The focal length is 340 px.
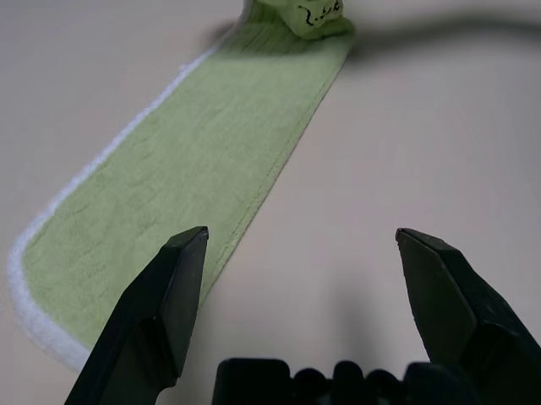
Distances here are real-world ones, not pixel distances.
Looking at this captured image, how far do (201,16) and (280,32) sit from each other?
11.8cm

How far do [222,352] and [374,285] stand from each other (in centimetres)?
8.6

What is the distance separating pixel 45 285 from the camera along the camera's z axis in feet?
0.607

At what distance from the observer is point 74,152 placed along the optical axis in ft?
0.862

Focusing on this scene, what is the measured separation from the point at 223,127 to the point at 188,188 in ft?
0.196

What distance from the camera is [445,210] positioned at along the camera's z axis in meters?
0.200

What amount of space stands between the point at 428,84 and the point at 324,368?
0.774 feet

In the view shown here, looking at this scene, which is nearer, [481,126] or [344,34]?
[481,126]

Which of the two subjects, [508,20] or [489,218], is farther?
[508,20]

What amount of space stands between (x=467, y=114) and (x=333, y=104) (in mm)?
101

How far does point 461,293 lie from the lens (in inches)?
3.18

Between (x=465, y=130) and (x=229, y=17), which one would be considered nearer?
(x=465, y=130)

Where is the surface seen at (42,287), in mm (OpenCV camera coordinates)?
(-127, 46, 184)

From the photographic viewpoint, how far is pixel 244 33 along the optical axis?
0.333 metres

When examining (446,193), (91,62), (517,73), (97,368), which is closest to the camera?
(97,368)

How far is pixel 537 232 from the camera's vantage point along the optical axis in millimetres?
186

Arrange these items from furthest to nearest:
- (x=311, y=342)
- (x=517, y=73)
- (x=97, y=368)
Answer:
(x=517, y=73) → (x=311, y=342) → (x=97, y=368)

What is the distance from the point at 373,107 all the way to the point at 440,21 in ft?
0.505

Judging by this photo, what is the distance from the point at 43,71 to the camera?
34.4 centimetres

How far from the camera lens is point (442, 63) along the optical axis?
0.288 m

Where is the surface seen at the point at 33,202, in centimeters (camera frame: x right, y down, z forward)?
(-16.9, -0.2, 23.5)

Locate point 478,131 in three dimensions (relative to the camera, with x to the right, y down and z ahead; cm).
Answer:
(14.9, -5.3, 23.6)

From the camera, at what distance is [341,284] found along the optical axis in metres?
0.180
